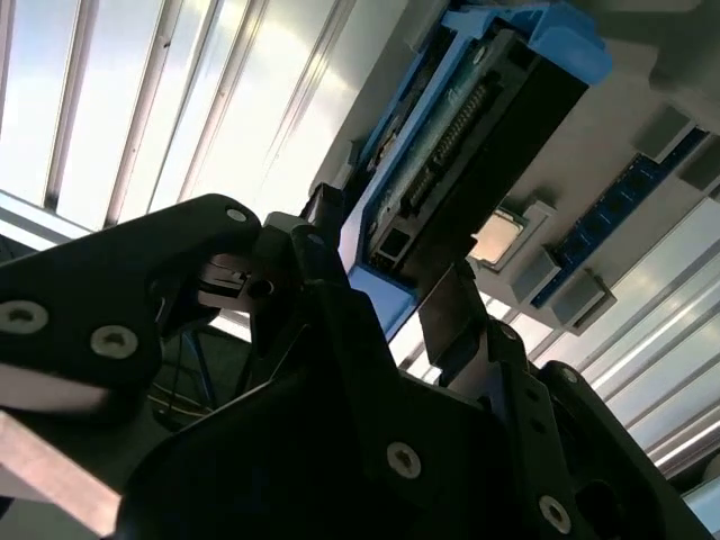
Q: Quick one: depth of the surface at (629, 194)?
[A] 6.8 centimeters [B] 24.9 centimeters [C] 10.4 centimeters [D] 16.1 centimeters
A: B
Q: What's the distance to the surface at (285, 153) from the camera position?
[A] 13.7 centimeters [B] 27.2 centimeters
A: B
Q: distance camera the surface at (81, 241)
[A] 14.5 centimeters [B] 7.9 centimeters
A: B
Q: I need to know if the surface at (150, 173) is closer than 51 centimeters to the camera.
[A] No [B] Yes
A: B
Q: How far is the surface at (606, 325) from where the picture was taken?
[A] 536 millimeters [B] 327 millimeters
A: B
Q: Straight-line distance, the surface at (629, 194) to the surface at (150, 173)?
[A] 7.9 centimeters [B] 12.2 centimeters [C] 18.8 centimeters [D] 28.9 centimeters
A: D
